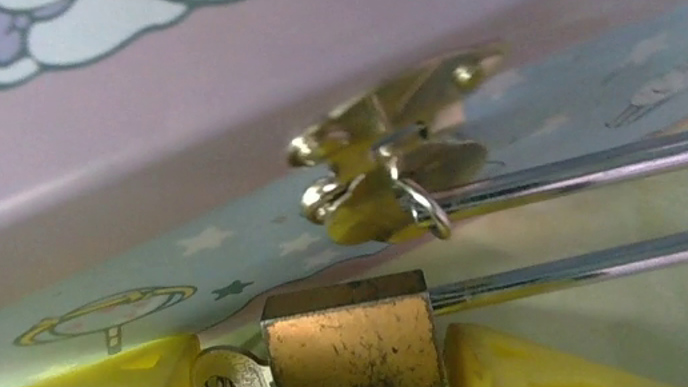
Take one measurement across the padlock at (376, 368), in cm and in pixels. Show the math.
Real size: about 2.6 cm
Opposite edges: (276, 386), (442, 357)
Size in pixels = sqrt((442 - 276)^2 + (386 - 357)^2) = 169 px
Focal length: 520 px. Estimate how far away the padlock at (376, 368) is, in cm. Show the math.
Distance = focal length * real size / size in pixels = 520 * 2.6 / 169 = 8.0 cm
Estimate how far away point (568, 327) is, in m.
0.10
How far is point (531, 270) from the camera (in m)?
0.10
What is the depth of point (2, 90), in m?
0.04
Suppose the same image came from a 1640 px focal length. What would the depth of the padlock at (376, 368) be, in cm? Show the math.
Distance = focal length * real size / size in pixels = 1640 * 2.6 / 169 = 25.2 cm
